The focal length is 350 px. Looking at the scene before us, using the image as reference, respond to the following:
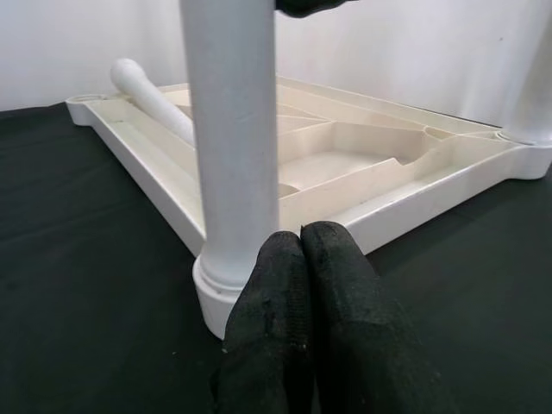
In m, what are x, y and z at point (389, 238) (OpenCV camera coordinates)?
(0.077, 0.022, 0.242)

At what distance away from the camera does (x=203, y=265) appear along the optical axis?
17.0cm

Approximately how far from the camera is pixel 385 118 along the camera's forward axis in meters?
0.400

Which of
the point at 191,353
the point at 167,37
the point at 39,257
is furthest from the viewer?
the point at 167,37

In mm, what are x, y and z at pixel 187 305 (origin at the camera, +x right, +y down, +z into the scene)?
(-53, 57, 203)

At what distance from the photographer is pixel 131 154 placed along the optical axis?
29.7 centimetres

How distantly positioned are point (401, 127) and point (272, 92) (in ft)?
0.920

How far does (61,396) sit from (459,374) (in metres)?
0.185

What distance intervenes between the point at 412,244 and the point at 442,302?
52 mm

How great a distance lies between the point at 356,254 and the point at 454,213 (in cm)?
24.2

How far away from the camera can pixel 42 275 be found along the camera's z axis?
0.232m

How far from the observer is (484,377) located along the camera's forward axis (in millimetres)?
165

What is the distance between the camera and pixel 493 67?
0.833 m

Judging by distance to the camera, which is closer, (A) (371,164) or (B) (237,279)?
(B) (237,279)

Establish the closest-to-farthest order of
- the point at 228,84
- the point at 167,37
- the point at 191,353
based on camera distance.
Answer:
the point at 228,84 → the point at 191,353 → the point at 167,37

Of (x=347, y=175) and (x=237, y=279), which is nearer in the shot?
(x=237, y=279)

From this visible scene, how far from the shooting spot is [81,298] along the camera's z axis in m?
0.211

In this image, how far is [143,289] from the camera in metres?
0.217

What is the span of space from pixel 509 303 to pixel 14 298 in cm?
29.9

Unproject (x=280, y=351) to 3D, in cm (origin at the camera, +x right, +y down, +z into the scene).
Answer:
(0.0, 2.4, 5.8)

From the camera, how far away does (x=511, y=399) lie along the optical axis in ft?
0.510

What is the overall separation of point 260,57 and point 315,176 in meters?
0.210

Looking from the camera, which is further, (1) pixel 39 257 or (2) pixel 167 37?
(2) pixel 167 37
